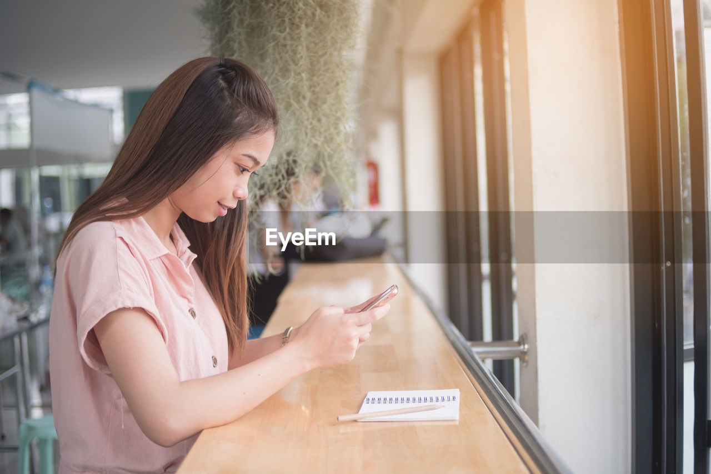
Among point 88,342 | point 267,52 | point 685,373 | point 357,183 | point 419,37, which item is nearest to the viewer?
point 88,342

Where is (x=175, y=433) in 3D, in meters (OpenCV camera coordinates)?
(-0.27, 0.30, 0.85)

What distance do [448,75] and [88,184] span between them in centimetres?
244

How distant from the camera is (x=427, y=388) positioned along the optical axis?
3.84ft

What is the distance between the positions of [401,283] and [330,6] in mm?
1170

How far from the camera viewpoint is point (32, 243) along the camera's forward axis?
11.6 feet

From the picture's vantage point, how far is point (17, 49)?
253 centimetres

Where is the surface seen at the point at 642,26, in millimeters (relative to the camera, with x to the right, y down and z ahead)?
(705, -515, 1394)

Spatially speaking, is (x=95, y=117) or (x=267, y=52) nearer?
(x=267, y=52)

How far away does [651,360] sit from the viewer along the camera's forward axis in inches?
57.1

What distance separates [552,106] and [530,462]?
3.25 ft

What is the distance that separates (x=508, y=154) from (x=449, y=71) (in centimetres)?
140

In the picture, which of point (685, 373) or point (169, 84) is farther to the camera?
point (685, 373)

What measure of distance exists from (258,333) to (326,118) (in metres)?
1.00

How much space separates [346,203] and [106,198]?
110cm

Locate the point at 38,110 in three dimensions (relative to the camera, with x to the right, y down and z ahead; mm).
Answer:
(-1748, -696, 3133)

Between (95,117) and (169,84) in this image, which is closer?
(169,84)

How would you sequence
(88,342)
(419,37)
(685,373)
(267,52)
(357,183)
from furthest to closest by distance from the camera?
(419,37) > (357,183) > (267,52) > (685,373) > (88,342)

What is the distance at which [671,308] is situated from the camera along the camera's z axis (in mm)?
1373

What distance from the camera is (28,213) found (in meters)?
3.85

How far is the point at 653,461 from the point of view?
4.78ft

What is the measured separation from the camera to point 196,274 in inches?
49.7

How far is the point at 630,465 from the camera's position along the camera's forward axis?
4.96 ft
